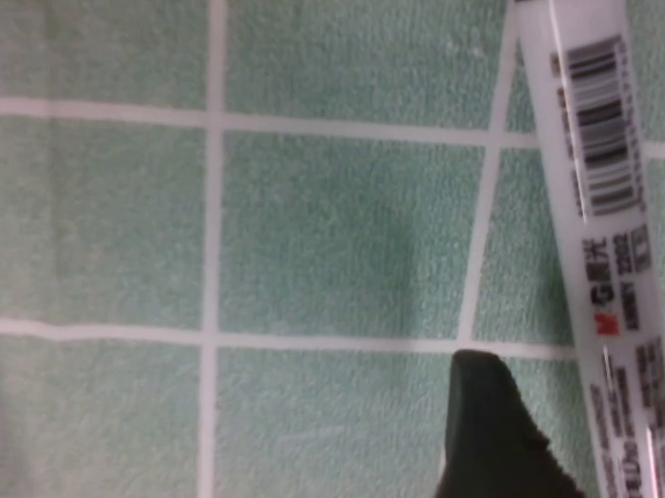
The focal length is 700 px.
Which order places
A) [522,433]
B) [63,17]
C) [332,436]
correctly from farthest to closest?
1. [332,436]
2. [63,17]
3. [522,433]

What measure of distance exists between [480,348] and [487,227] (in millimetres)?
23

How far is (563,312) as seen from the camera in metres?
0.12

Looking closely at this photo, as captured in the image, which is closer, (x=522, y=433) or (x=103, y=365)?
(x=522, y=433)

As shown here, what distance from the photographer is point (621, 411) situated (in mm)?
121

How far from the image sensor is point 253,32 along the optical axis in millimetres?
111

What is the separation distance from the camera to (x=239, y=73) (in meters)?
0.11

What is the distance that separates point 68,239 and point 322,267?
0.04 metres

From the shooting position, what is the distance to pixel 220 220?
0.388 feet

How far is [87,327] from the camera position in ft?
0.40

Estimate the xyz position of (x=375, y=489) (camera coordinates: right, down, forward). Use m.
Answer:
(0.008, 0.046, 0.133)

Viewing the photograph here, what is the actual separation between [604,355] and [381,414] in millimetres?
40

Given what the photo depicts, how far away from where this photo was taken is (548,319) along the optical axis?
0.12m

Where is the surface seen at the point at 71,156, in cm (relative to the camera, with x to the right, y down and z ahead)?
(-4.2, -1.5, 11.5)

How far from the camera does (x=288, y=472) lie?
132 mm

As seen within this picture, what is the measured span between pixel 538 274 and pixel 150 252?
6.7 cm

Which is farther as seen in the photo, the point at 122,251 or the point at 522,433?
the point at 122,251

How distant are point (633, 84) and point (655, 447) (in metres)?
0.06

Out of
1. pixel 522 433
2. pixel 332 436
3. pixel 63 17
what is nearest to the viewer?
pixel 522 433

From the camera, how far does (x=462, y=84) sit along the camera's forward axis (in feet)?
0.37

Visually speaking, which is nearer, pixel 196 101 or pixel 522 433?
pixel 522 433

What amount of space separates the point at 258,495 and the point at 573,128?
0.283 ft

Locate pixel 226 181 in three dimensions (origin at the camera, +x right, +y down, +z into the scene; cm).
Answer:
(-1.8, -1.1, 11.7)
